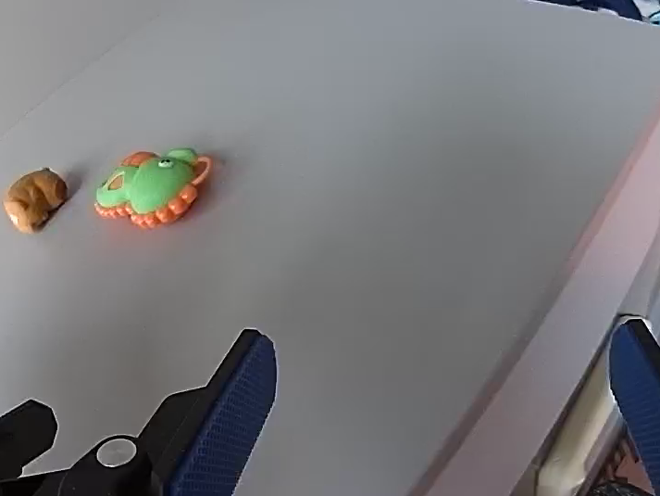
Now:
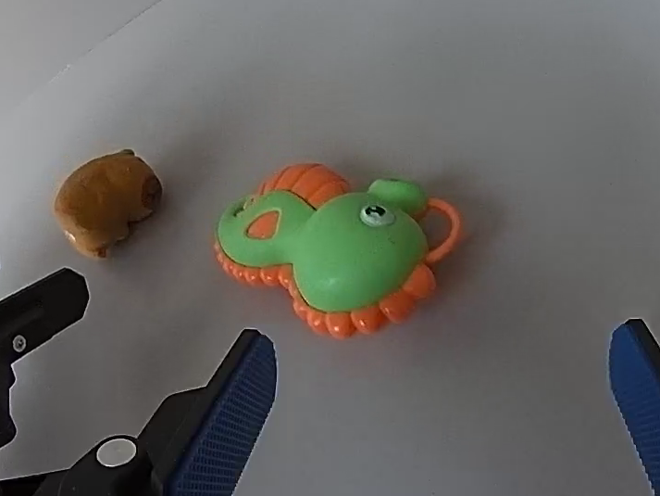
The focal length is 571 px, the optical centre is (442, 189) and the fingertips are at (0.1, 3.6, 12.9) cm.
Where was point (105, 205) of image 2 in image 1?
[34, 198]
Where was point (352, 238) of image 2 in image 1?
[155, 175]
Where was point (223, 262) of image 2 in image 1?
[98, 210]
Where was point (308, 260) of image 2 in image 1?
[136, 193]
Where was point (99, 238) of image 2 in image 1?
[32, 216]
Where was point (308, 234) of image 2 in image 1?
[135, 179]
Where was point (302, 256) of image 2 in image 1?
[133, 192]
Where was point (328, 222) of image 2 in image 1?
[144, 171]
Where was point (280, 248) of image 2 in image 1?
[124, 192]
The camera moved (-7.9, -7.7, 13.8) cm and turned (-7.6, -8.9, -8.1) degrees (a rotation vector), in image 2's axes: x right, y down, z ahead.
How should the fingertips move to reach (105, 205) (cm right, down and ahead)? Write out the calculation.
Match in image 1: (34, 198)
Lens distortion: too large to triangulate
Depth by eye ≈ 18.9 cm
Right of the camera ≈ -12.8 cm
Down from the camera ≈ 0.6 cm
Offset = (right, down, depth) - fingertips = (-12.8, 0.6, 18.9) - (0.1, 3.6, 12.9) = (-12.9, -3.0, 6.0) cm
Between the fingers? no
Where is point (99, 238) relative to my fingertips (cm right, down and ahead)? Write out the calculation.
Match in image 1: (32, 216)
Lens distortion: too large to triangulate
Depth by eye ≈ 18.9 cm
Right of the camera ≈ -13.1 cm
Down from the camera ≈ 1.9 cm
Offset = (right, down, depth) - fingertips = (-13.1, 1.9, 18.9) - (0.1, 3.6, 12.9) = (-13.2, -1.7, 6.0) cm
Between the fingers? no
